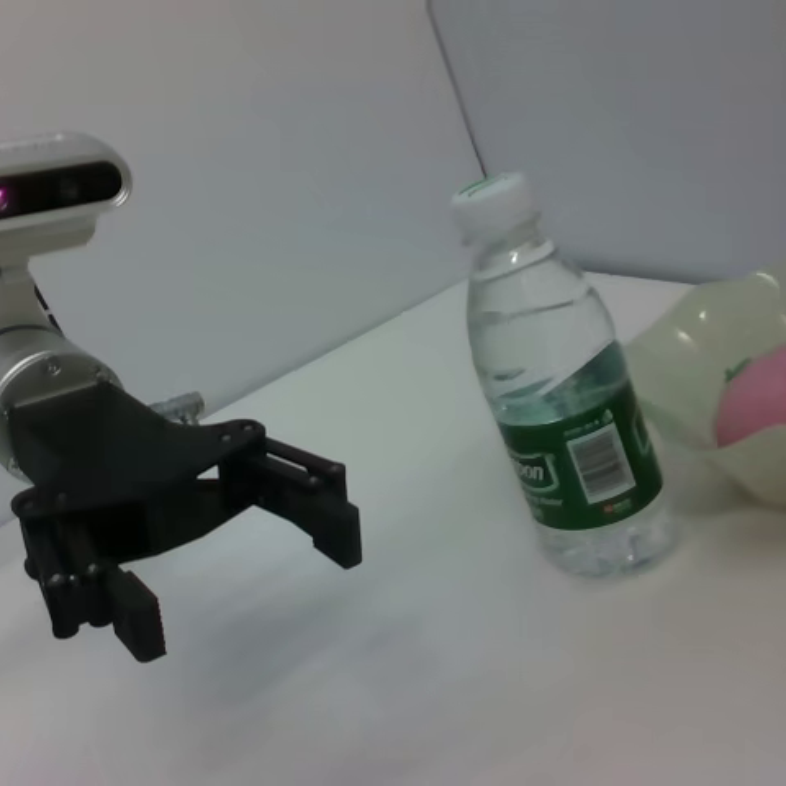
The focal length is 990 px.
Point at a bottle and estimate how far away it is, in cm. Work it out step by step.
Position in the image: (569, 418)
Endpoints: (485, 182), (624, 572)
Span in pixels = √((624 - 485)² + (572 - 182)²) = 414 px
Real span ≈ 17.9 cm
Distance from the camera = focal length · real span / span in pixels = 990 · 17.9 / 414 = 42.8 cm
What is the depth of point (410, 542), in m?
0.535
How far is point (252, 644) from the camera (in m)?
0.507
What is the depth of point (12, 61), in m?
0.759
